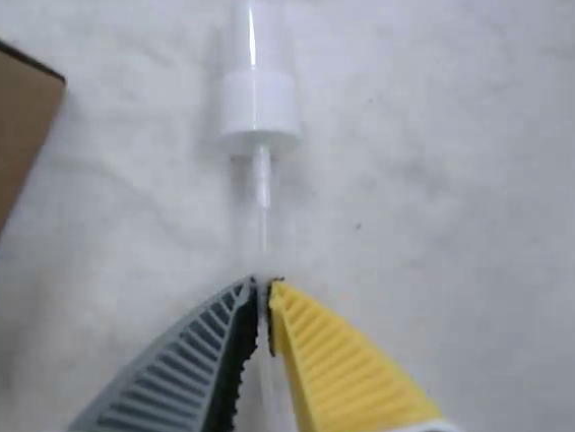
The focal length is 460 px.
Prompt: How far away does pixel 356,184 sit from the point where this was shot (cm)?
Response: 13.8

Prompt: What's the length of the vector from pixel 356,184 to pixel 23,200 (cm)?
Response: 10.7

Prompt: Now find how far pixel 186,297 is from pixel 519,188. I need it in cm.
Response: 10.6

Prompt: depth from camera for pixel 49,164
I need it in cm.
Response: 15.0

